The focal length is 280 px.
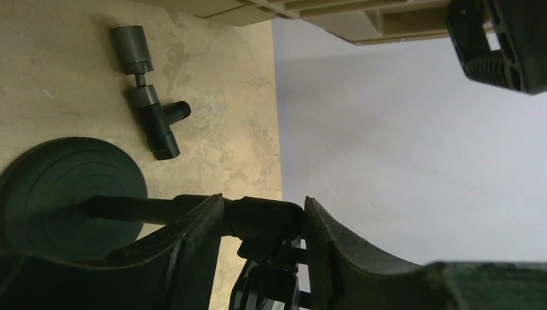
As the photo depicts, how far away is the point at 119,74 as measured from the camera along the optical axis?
261mm

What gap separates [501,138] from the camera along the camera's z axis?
1.547 feet

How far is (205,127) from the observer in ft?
1.221

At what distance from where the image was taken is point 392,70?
0.535 meters

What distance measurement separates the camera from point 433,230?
20.20 inches

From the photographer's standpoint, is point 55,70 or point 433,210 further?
point 433,210

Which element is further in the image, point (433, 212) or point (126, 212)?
point (433, 212)

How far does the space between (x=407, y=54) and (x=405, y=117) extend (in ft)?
0.393

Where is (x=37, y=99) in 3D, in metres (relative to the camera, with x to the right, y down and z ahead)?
(-0.176, -0.042, 0.201)

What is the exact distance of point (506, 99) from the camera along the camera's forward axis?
46.7 centimetres

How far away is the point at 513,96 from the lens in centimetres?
46.4

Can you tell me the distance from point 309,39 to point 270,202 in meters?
0.530

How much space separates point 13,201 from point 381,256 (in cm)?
22.3

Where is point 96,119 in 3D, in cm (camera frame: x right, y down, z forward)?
(-15.8, -3.3, 23.9)

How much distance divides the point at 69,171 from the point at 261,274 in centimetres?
16.6

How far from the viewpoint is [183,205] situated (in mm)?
172

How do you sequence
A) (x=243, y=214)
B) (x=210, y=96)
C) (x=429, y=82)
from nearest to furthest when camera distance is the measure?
1. (x=243, y=214)
2. (x=210, y=96)
3. (x=429, y=82)
